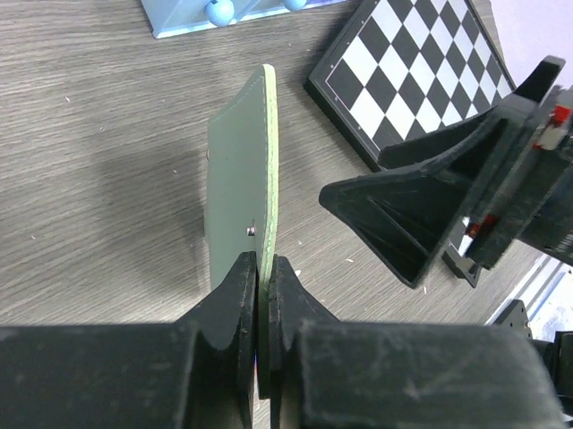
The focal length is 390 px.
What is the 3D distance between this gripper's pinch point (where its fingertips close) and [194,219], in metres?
0.14

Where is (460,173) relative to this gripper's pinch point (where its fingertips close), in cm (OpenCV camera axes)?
(8.8, -3.7, 2.7)

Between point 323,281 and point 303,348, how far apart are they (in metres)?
0.31

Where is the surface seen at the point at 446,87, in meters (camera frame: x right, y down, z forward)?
(0.186, -0.149, 0.459)

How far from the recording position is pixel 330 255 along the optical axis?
350 mm

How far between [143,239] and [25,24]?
14.4 centimetres

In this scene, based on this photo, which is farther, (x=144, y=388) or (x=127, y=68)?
(x=127, y=68)

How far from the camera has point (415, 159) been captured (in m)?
0.28

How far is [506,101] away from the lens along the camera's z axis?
0.521ft

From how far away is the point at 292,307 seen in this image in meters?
0.09

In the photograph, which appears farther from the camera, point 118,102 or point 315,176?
point 315,176

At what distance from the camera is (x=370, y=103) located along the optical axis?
1.215 feet

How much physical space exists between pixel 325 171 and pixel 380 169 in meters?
0.06

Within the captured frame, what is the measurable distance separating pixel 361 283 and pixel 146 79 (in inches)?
10.08

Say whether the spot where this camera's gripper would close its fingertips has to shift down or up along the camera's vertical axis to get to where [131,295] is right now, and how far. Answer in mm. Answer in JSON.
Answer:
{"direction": "down", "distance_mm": 33}

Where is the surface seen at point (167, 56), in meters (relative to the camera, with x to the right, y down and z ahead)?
(-0.085, -0.112, 0.270)

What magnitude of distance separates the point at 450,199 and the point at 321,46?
0.24 m

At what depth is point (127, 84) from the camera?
25.1 centimetres

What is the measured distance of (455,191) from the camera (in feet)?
0.60

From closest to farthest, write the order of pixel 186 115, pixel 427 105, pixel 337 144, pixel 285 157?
pixel 186 115, pixel 285 157, pixel 337 144, pixel 427 105

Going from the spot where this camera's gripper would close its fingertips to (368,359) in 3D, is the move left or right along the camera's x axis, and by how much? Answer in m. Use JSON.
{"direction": "right", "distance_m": 0.017}

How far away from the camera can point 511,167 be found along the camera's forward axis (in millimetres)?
155

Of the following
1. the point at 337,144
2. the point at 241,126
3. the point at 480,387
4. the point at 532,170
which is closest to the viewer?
the point at 480,387

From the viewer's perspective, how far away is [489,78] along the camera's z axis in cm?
53.0

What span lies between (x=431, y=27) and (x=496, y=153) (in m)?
0.36

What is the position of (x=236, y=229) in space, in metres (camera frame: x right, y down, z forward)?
(-0.019, 0.006, 0.144)
